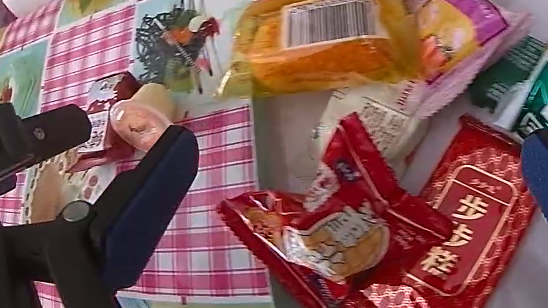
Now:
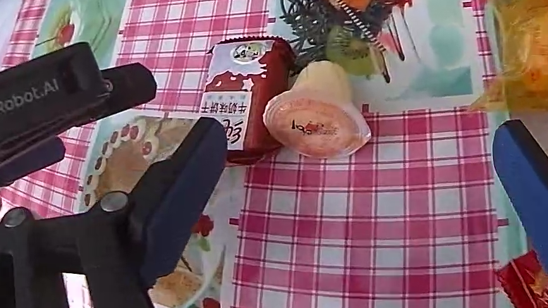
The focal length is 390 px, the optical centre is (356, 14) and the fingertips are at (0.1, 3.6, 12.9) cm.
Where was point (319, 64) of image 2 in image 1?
[147, 85]
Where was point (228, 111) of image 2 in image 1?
[96, 126]
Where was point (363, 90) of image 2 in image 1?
[185, 102]
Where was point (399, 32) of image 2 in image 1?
[209, 55]
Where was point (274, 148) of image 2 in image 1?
[131, 151]
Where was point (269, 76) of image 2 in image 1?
[119, 98]
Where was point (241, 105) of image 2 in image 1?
[103, 120]
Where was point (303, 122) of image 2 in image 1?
[134, 125]
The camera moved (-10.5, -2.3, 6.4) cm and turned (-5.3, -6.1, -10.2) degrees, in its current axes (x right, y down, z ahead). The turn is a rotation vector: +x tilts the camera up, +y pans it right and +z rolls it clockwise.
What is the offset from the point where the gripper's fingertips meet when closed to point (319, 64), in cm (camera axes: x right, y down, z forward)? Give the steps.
Match in image 1: (147, 85)
Lens distortion: too large to triangulate
Estimated depth: about 19.1 cm
Right of the camera = (x - centre x) * depth / focal length = (319 - 356) * 19.1 / 390 = -1.8 cm
Down from the camera = (y - centre y) * depth / focal length = (64 - 14) * 19.1 / 390 = 2.4 cm
From the fingertips = (right, down, depth) - fingertips = (-1.8, 2.4, 19.1) - (0.1, 3.6, 12.9) = (-1.9, -1.2, 6.2) cm
Between the fingers? no
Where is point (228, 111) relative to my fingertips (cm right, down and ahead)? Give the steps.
Match in image 1: (96, 126)
Lens distortion: too large to triangulate
Estimated depth: about 18.2 cm
Right of the camera: about -6.4 cm
Down from the camera: about 4.8 cm
From the fingertips = (right, down, depth) - fingertips = (-6.4, 4.8, 18.2) - (0.1, 3.6, 12.9) = (-6.5, 1.2, 5.3) cm
Between the fingers? no
